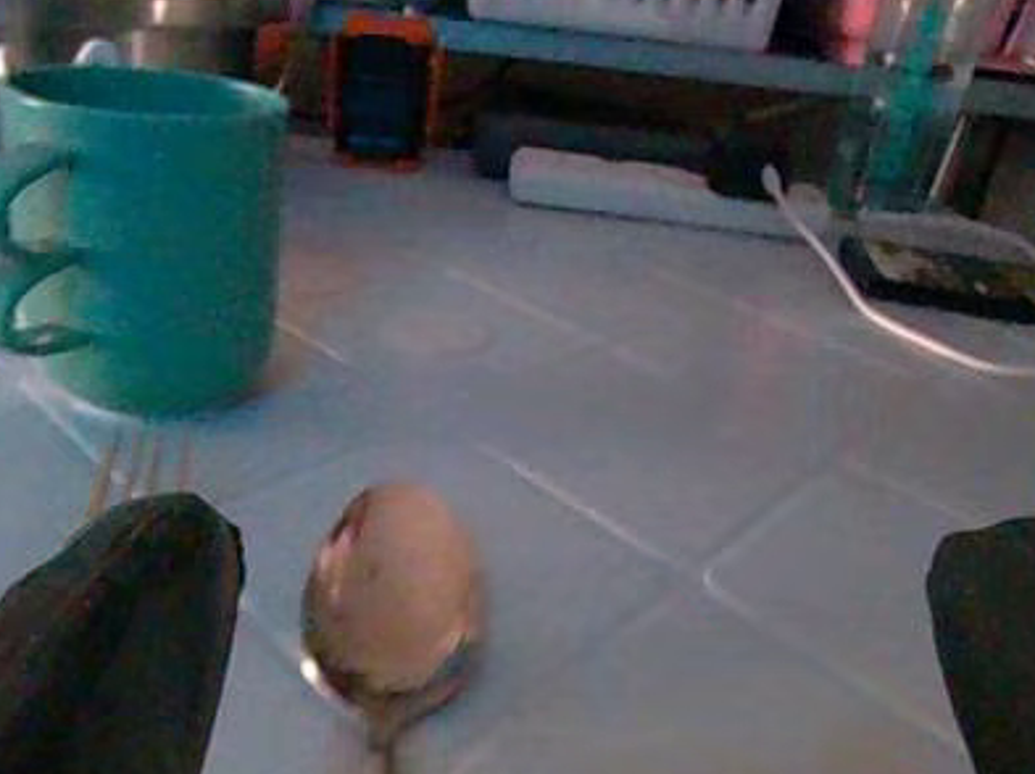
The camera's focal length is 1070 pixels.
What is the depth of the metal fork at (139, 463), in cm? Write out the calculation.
Actual span ~ 2.7 cm
Edges: (95, 476), (189, 449)
Apparent span = sqrt((189 - 95)**2 + (476 - 449)**2) = 98 px
Distance from the camera = focal length * actual span / apparent span = 1070 * 2.7 / 98 = 29.5 cm
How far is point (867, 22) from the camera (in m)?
0.682
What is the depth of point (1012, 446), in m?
0.389
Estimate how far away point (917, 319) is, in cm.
51.4
